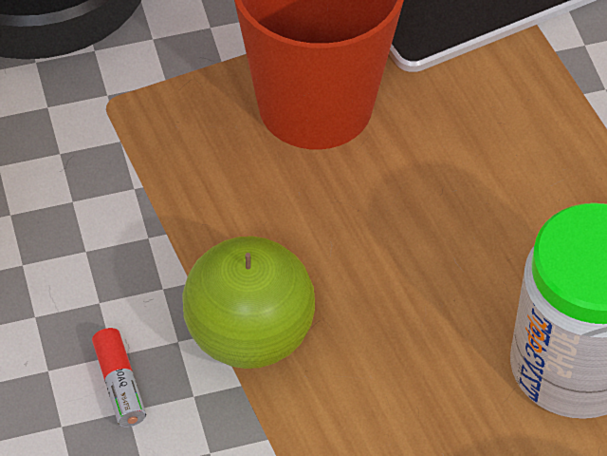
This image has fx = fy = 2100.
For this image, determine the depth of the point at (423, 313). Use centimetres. It's roughly 105.7 cm from the lens.
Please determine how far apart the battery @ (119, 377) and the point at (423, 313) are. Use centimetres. 15.8 cm
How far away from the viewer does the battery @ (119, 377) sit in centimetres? The camera is 101.6 cm from the battery @ (119, 377).
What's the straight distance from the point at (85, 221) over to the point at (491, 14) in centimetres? 25.8 cm or so.
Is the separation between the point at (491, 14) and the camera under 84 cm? Nope.
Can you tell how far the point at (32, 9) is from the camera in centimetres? Estimated at 112.8 cm.
